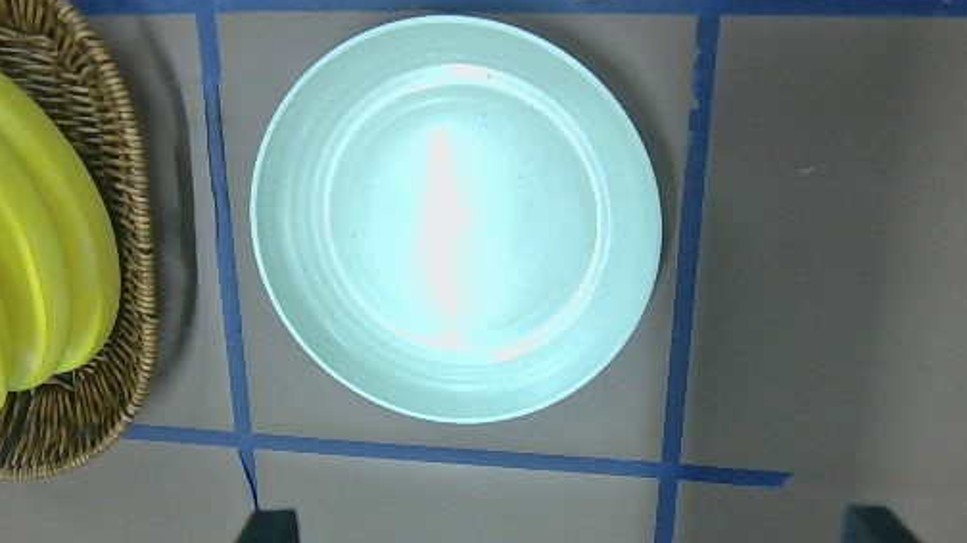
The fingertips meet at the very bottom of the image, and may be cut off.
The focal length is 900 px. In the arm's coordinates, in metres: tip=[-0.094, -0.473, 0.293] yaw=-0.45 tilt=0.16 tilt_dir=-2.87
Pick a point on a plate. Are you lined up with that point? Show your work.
Plate: at (455, 213)
Going straight down, the gripper lands at: (610, 212)
Error right in the image ≈ -0.075 m
Error up in the image ≈ -0.003 m
Image right, in the arm's axes = (cos(yaw), sin(yaw)) = (cos(-0.45), sin(-0.45)) = (0.900, -0.435)
Image up, in the arm's axes = (-sin(yaw), cos(yaw)) = (0.435, 0.900)
Move = error right · image right + error up · image up = -0.075 · (0.900, -0.435) + (-0.003) · (0.435, 0.900) = (-0.069, 0.030) m
Target = tip + move = (-0.094, -0.473) + (-0.069, 0.030) = (-0.163, -0.443) m
Distance to move = √((-0.069)² + 0.030²) = 0.075 m
Lined up (within 0.02 m)? 0.075 ≥ 0.02, so no
